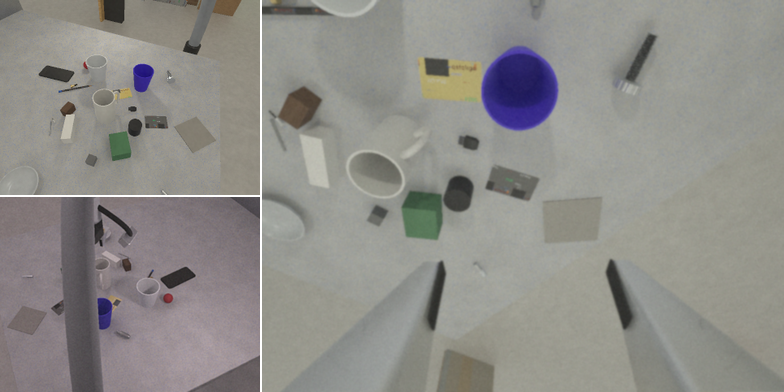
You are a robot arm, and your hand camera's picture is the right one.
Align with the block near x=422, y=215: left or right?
left

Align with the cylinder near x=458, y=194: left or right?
left

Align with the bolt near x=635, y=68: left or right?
right

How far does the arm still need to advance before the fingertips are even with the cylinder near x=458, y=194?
30.6 cm

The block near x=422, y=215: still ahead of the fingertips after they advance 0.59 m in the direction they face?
no

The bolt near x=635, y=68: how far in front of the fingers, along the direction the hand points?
32.2 cm

